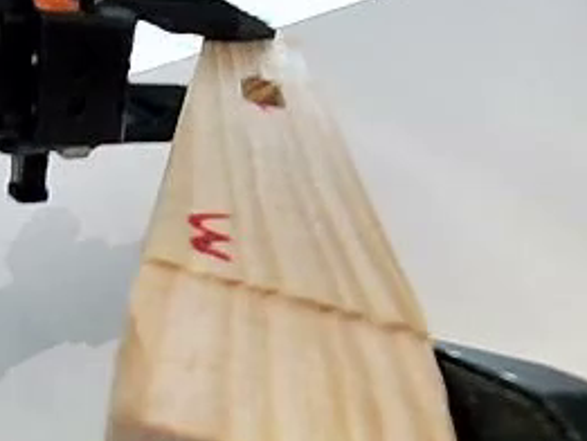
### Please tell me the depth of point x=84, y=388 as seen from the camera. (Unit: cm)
About 25.7 cm from the camera.

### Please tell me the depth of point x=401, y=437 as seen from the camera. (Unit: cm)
About 8.0 cm from the camera.

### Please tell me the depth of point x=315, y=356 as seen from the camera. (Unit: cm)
About 8.9 cm from the camera.

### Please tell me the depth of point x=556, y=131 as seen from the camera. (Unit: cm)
About 38.5 cm from the camera.

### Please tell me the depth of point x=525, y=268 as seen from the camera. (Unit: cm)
About 30.0 cm from the camera.

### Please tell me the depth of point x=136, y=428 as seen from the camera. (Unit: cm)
About 7.3 cm from the camera.

